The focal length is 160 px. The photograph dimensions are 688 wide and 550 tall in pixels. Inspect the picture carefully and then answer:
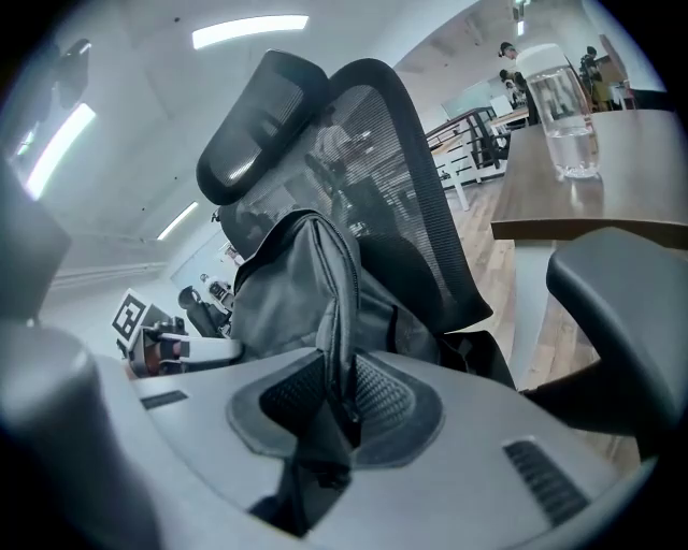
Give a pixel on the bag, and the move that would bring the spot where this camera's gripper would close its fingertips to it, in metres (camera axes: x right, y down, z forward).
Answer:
(289,289), offset (-0.041, -0.037, 0.030)

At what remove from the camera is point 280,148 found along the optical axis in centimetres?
26.5

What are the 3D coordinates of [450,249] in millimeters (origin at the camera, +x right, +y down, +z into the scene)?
(167, -35, 228)

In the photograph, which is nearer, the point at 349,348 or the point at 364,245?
the point at 349,348

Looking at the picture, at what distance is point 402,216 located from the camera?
24.5 centimetres

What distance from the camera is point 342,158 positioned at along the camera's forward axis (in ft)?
0.779

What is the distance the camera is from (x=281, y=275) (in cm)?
13.9

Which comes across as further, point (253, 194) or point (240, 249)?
point (240, 249)

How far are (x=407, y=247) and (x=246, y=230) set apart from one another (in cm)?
37.8

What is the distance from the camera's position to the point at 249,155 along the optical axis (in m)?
0.272

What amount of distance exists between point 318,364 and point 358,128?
30.6cm

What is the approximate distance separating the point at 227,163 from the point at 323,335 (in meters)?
0.420

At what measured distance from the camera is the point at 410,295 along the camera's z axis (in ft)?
0.967

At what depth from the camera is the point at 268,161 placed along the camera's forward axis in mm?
284

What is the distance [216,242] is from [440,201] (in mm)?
5130

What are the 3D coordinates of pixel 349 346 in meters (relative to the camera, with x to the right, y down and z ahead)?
(0.003, 0.045, 0.093)

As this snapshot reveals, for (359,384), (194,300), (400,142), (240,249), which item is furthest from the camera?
(194,300)

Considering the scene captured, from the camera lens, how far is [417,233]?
245mm
